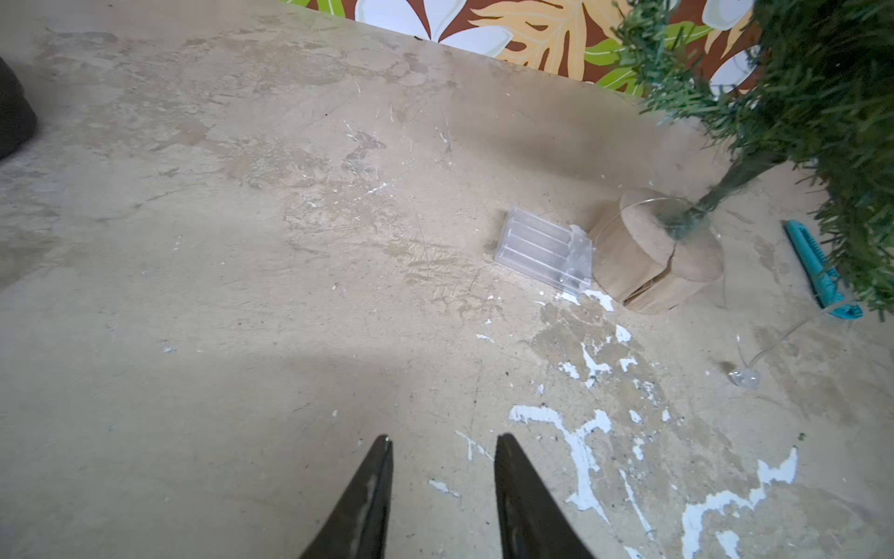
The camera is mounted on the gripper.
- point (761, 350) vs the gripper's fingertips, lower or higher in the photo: higher
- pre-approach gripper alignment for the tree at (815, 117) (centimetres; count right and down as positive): [19.2, -8.4]
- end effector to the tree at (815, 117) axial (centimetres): 11.7
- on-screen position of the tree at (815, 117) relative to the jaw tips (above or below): above
